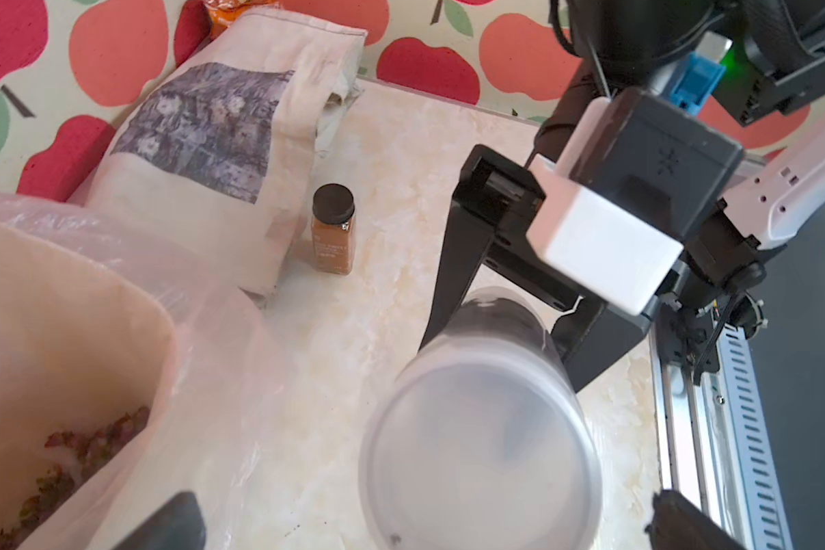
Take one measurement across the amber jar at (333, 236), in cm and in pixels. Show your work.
Real span ≈ 10.5 cm
Edge pixels: (333, 183), (333, 273)
Apparent span = 273 − 183 = 90 px
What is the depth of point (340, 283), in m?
0.54
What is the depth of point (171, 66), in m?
0.72
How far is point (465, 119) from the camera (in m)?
0.73
